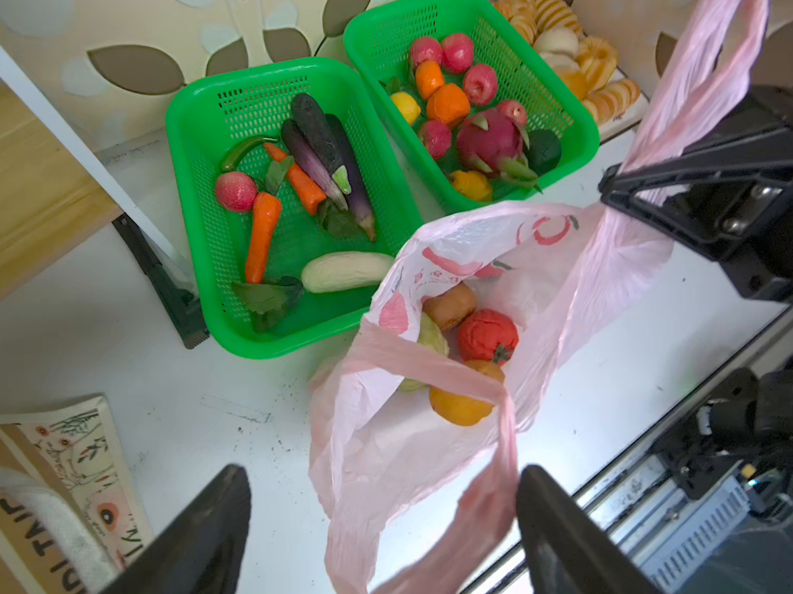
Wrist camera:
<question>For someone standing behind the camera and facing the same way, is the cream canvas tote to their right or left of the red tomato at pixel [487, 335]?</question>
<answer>Left</answer>
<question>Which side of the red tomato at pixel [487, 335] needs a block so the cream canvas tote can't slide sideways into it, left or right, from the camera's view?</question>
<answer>Left</answer>
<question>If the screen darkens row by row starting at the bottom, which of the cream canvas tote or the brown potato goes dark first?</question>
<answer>The cream canvas tote</answer>
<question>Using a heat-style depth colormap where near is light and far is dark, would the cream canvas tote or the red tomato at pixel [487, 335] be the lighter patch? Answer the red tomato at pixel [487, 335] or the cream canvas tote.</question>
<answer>The cream canvas tote</answer>
